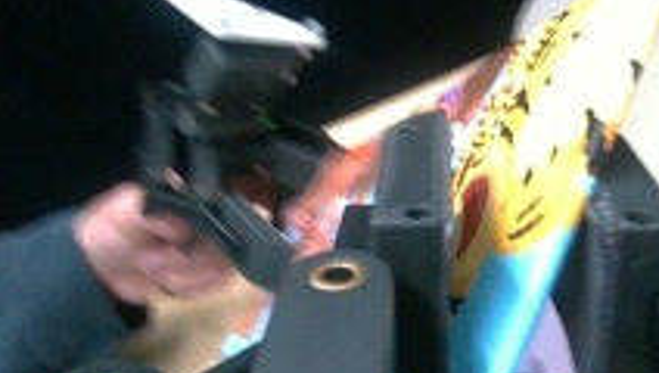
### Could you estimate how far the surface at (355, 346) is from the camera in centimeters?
6.3 centimetres.

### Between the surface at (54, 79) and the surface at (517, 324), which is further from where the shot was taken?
The surface at (54, 79).

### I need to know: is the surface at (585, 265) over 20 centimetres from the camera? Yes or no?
No.

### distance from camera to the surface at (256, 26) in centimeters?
33.0 centimetres.

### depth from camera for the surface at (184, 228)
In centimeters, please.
36.9 centimetres.

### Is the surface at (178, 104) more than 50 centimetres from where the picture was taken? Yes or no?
No.

